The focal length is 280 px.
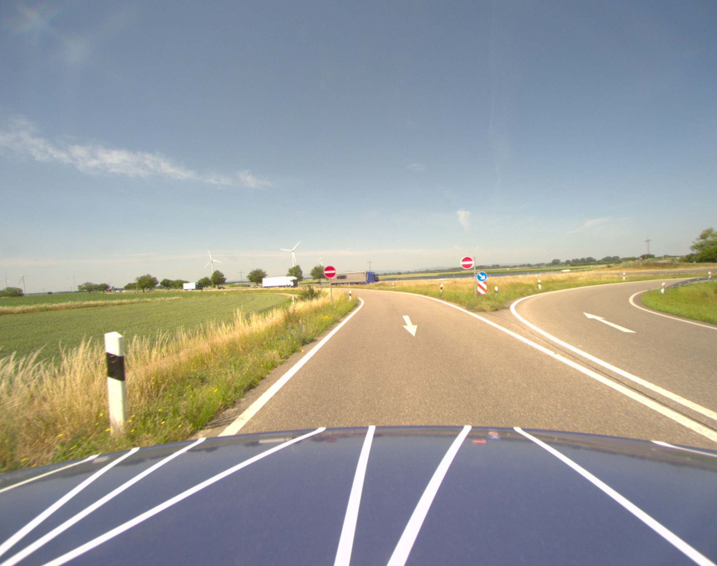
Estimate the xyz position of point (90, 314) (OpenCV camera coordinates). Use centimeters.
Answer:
(-2990, 355, 3342)

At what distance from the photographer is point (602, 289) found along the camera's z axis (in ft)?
87.2

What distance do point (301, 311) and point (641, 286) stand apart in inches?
1412

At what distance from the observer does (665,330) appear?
8326 millimetres

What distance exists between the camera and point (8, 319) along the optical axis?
32026 mm

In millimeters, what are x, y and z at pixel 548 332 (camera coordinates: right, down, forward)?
(5757, 1492, 8218)

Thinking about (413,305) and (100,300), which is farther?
(100,300)

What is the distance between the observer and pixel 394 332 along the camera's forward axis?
9.31 m

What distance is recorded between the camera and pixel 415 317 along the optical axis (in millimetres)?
12940

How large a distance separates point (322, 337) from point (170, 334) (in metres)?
15.2

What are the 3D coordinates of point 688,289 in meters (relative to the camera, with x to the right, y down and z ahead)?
(27.90, 0.58, 22.45)

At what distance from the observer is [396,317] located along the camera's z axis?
13.4 metres

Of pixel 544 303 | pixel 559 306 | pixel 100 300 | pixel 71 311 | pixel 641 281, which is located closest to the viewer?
pixel 559 306

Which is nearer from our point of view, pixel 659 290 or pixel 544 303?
pixel 544 303

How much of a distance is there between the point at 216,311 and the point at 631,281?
49.9 m

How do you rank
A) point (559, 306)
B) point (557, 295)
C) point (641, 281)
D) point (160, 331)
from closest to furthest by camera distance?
point (559, 306) < point (160, 331) < point (557, 295) < point (641, 281)

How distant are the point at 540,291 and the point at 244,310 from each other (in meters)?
29.6

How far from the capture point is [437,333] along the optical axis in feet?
29.0

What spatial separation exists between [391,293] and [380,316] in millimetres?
22331

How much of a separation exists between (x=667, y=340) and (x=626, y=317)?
4.96 m

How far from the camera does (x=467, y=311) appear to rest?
13644 millimetres

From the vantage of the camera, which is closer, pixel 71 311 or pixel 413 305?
pixel 413 305

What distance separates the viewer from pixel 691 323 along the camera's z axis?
9.39 m
